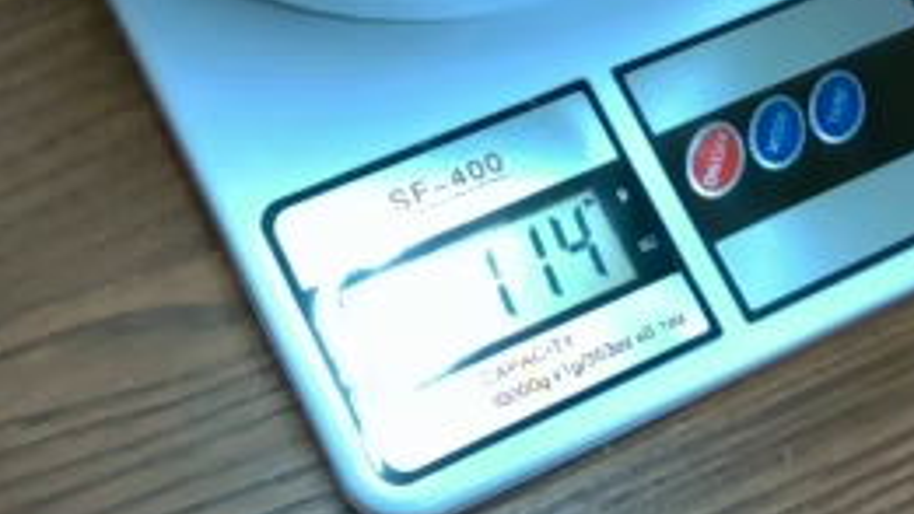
right or left: where does the display at pixel (439, 305) have to go to get to the scale at pixel (593, 155)?
Answer:
right
In the image, does the display at pixel (439, 305) appear up or down from the scale at pixel (593, 155)?
Answer:
down
Fingers open to 9 mm. Is the display at pixel (439, 305) narrow enough for them?
Answer:
nope
